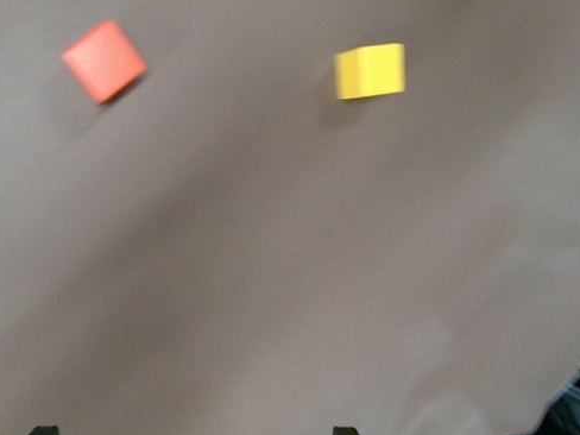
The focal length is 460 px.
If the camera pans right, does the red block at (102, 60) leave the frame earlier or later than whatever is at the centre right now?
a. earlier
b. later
a
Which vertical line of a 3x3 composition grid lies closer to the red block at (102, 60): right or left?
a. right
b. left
b
